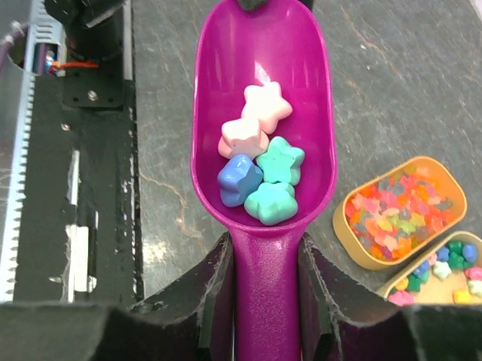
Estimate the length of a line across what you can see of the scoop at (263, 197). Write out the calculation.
Real size ≈ 4.9 cm
Edge pixels: (199, 197), (330, 197)
Size in pixels = 330 − 199 = 131 px
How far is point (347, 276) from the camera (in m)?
0.096
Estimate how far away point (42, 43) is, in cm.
46.8
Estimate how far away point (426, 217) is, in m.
0.472
